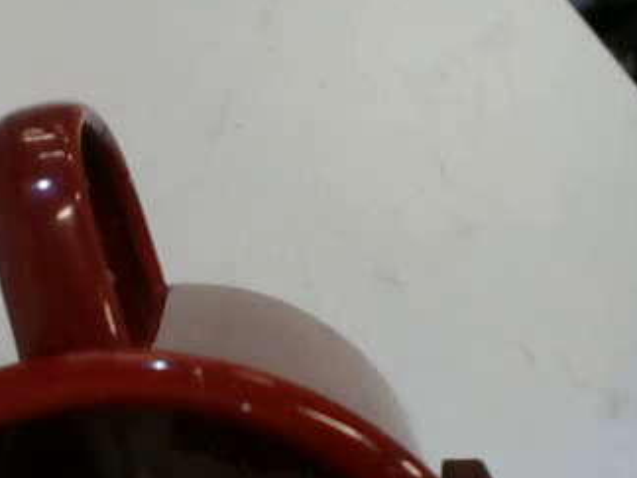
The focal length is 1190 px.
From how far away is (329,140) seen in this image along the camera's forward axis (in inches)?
17.44

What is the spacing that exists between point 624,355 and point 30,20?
0.281 meters

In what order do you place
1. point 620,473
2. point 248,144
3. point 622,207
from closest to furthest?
point 620,473
point 622,207
point 248,144

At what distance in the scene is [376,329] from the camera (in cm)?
39.6

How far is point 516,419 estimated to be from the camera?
371 mm

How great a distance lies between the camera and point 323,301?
0.404 meters

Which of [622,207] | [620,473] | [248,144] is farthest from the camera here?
[248,144]

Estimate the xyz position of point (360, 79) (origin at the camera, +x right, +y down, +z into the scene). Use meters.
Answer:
(0.016, -0.060, 0.456)

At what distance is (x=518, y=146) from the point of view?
427 mm

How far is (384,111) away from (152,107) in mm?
92

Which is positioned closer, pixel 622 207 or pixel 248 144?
pixel 622 207

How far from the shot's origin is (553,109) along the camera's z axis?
43.2 centimetres

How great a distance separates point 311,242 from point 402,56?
0.285 ft

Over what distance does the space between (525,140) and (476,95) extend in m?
0.028

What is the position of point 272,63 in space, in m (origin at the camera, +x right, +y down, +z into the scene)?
(-0.018, -0.068, 0.468)

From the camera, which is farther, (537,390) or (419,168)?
(419,168)

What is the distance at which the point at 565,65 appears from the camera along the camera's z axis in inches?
17.39

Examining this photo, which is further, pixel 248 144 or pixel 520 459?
pixel 248 144

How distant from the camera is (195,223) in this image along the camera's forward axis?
17.02 inches

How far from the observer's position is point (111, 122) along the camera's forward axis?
0.466 metres

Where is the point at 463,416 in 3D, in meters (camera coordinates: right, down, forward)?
(0.045, 0.056, 0.375)

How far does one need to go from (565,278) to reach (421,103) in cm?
9.0

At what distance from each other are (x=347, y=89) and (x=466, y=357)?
123 millimetres
